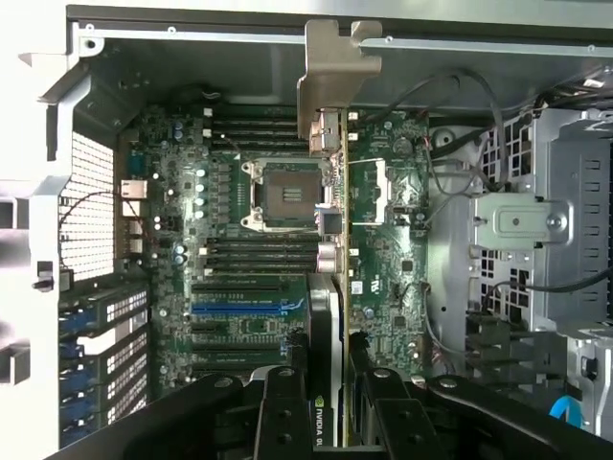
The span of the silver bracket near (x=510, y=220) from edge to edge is 4.7 centimetres.
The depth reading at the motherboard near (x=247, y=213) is 38.5 centimetres.
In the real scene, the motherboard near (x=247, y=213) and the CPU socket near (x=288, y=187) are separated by 5.0 centimetres, point to point.
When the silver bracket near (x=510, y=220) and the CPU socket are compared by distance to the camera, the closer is the silver bracket.
